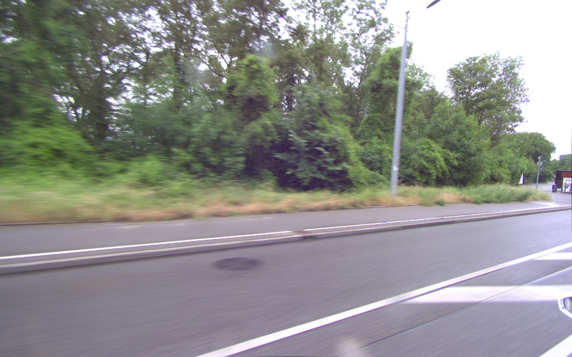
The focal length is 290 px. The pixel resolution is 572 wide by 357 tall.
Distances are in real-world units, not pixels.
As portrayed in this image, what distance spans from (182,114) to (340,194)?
843cm

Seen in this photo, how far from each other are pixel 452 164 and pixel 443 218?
18.0 metres

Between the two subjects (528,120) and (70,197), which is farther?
(528,120)

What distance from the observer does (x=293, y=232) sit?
7.30 m

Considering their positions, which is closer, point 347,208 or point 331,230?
point 331,230

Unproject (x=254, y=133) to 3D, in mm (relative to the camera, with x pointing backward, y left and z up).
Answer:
(-14300, 1641, 2207)

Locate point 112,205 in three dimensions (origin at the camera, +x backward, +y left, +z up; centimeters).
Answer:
(-796, 476, -65)

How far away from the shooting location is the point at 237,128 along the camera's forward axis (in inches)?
577

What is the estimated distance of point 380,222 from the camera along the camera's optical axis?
9.08 metres

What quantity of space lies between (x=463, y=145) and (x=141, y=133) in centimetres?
2332

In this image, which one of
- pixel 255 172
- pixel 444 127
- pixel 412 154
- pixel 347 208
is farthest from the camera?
pixel 444 127

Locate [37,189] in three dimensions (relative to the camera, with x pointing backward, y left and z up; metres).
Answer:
(-8.36, 7.13, -0.25)

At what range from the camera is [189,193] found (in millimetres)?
11164

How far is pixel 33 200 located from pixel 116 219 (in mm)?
1833

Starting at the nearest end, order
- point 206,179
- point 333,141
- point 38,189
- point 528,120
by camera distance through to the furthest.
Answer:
point 38,189 < point 206,179 < point 333,141 < point 528,120

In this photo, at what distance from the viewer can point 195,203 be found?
914 cm

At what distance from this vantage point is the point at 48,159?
1141 centimetres

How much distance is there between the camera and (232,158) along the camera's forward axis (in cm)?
1329

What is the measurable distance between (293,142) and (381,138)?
1115 cm

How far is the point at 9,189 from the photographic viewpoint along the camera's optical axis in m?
7.34

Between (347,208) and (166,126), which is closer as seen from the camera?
(347,208)

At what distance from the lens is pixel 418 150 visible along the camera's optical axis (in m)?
21.8

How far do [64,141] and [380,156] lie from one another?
17.4 meters
